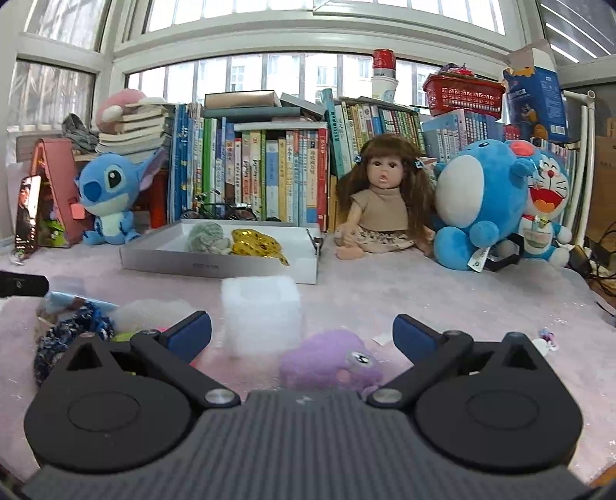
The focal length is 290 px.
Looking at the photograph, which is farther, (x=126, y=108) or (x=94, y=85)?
(x=94, y=85)

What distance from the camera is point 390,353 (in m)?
0.23

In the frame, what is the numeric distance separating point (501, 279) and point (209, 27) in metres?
0.97

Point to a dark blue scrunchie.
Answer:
[72, 335]

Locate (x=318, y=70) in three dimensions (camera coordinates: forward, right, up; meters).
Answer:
(0.784, 0.043, 0.551)

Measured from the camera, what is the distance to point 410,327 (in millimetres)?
111

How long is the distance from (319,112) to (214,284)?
16.97 inches

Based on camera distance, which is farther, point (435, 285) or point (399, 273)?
point (399, 273)

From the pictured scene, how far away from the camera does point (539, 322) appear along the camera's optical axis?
25.2 centimetres

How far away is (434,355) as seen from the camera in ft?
0.24

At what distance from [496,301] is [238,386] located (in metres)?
0.33

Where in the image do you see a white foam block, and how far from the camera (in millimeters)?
[261, 314], 205 millimeters

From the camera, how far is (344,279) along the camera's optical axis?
390 mm

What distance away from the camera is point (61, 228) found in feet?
1.50

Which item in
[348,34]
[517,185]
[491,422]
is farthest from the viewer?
[348,34]

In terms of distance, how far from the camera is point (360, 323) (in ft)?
0.92

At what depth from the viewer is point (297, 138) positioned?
597mm

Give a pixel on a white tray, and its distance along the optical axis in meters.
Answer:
(216,265), 0.363 meters

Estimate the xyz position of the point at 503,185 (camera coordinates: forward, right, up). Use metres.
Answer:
(0.348, 0.296, 0.089)

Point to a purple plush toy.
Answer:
[329, 364]

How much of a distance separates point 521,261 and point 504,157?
0.23 meters
